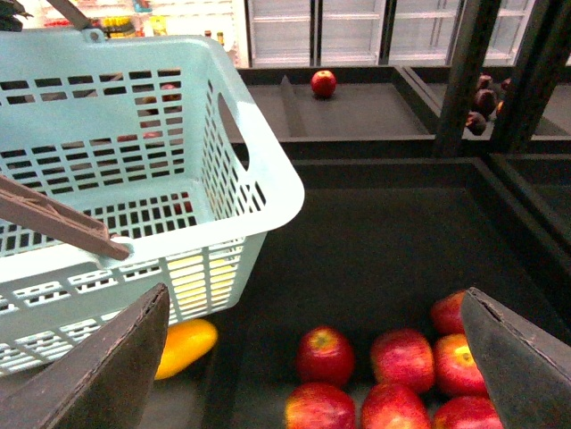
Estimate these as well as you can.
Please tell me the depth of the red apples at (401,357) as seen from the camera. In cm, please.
42.0 cm

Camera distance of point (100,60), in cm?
36.8 cm

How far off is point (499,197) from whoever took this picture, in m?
0.716 m

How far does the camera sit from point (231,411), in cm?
39.0 cm

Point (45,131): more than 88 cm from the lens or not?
No

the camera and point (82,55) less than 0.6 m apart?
Yes

